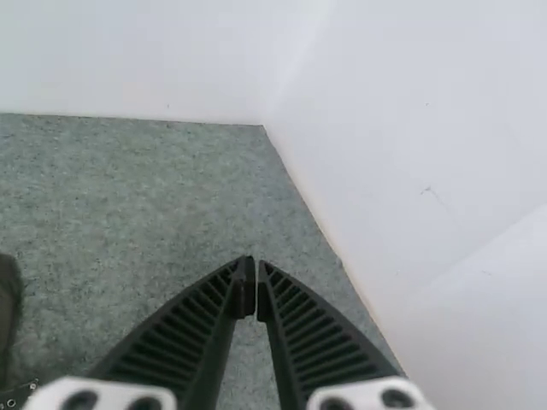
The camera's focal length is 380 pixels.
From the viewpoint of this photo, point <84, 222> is 44.5 cm away.
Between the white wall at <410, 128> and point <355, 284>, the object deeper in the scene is point <355, 284>.
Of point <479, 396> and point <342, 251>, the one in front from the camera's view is point <479, 396>.
